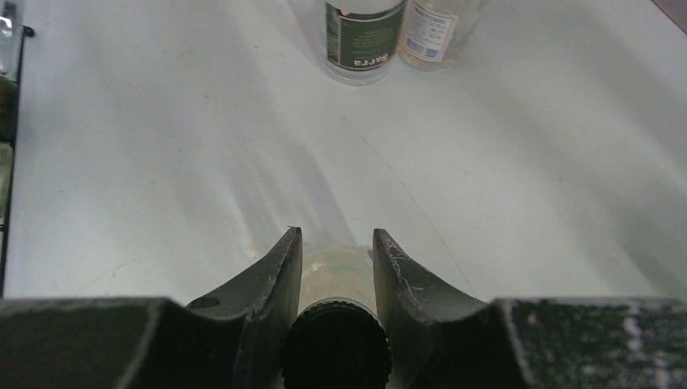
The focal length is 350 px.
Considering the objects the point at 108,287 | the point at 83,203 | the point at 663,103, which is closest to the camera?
the point at 108,287

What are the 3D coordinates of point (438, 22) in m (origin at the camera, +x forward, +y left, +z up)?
(0.348, -0.093, 0.174)

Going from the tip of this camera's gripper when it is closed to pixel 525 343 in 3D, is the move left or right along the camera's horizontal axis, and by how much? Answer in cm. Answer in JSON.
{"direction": "right", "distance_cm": 2.0}

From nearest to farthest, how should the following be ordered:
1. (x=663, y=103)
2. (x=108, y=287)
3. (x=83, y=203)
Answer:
(x=108, y=287)
(x=83, y=203)
(x=663, y=103)

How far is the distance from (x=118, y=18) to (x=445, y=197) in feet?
1.525

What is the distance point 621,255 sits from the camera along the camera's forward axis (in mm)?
356

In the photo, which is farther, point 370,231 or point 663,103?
point 663,103

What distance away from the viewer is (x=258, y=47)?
431 millimetres

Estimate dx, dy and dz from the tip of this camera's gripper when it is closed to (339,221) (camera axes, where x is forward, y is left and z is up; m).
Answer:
(0.213, 0.005, -0.010)

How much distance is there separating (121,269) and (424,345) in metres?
0.371

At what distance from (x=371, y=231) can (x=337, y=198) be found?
0.163 ft

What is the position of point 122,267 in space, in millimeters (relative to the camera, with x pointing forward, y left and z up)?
(344, 222, -72)

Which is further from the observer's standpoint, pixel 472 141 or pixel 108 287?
pixel 472 141

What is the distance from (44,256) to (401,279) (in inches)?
16.06

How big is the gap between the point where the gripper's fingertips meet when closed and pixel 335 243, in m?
0.208

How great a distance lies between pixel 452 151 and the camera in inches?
15.36

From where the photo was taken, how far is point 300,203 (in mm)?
368

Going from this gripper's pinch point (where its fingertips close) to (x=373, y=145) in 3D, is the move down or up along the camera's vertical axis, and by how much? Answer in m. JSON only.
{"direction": "up", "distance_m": 0.073}

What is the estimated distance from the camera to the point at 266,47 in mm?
431

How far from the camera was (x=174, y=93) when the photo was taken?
40.8cm

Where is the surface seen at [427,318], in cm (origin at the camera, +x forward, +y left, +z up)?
(6.1, -1.4, -2.2)

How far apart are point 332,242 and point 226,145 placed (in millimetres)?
162

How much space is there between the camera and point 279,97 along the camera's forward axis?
408 millimetres

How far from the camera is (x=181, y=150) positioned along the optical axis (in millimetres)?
385

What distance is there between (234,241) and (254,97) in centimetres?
17.1

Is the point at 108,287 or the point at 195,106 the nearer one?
the point at 108,287

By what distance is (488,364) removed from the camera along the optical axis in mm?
43
